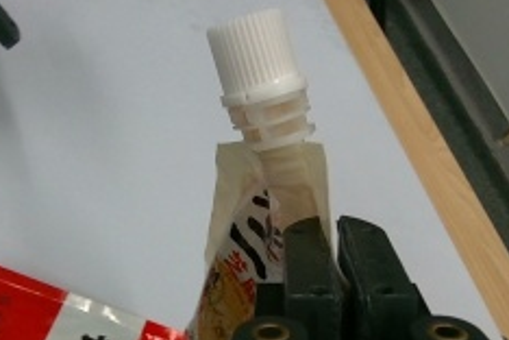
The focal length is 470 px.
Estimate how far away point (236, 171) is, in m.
0.127
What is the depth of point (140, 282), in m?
0.364
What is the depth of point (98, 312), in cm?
33.9
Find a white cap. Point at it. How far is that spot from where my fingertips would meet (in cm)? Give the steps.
Where the fingertips would meet: at (325, 254), depth ≈ 11.2 cm
White cap: at (249, 44), depth ≈ 9.0 cm
Forward = object depth − fingertip depth = 9.0 − 11.2 = -2.2 cm
Right of the fingertips ≈ -1.6 cm
Down from the fingertips ≈ -4.1 cm
Distance = √(forward² + right² + down²) = √((-2.2)² + (-1.6)² + (-4.1)²) = 4.9 cm
